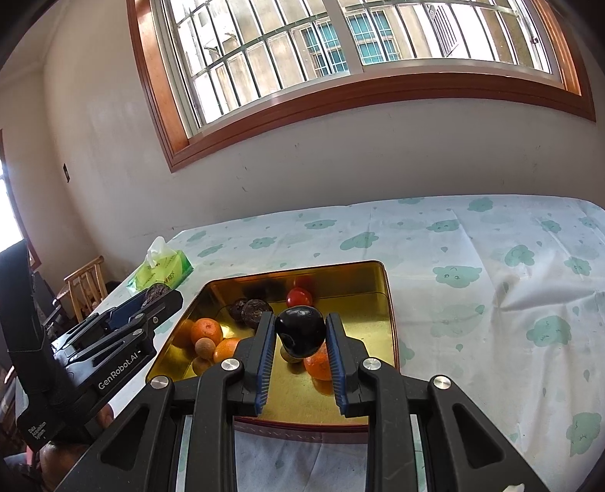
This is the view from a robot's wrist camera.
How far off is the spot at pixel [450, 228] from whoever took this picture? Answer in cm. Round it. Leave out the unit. 35
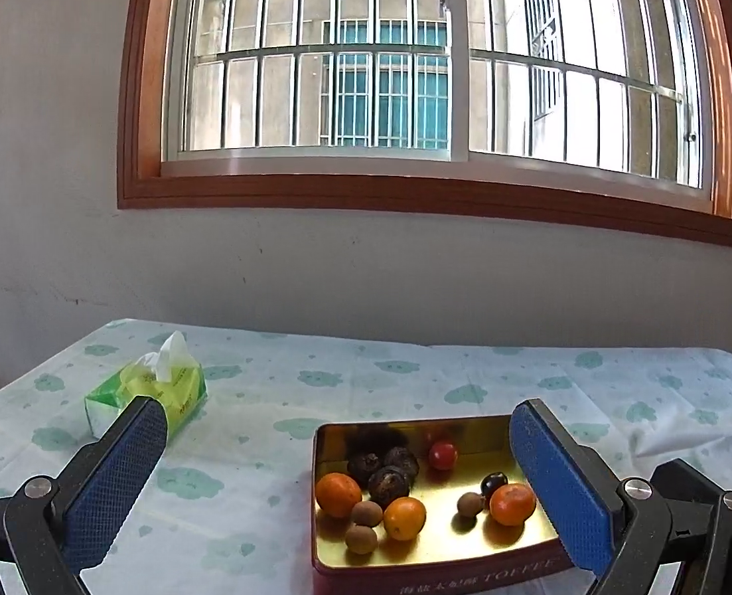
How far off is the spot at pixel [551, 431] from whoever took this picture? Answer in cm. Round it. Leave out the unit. 9
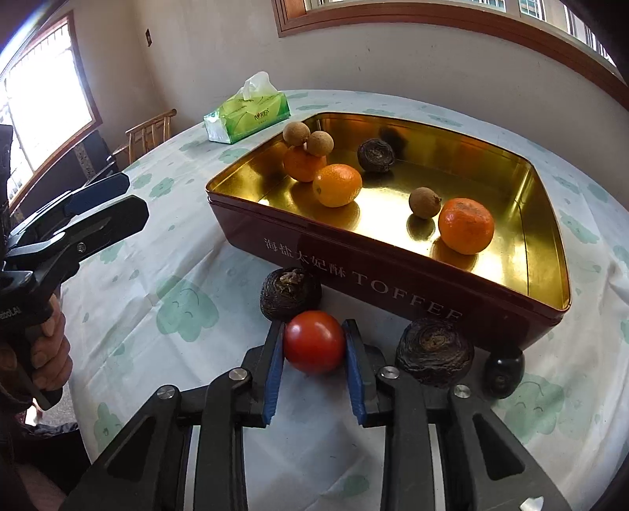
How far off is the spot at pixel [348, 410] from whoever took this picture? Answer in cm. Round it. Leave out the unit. 10
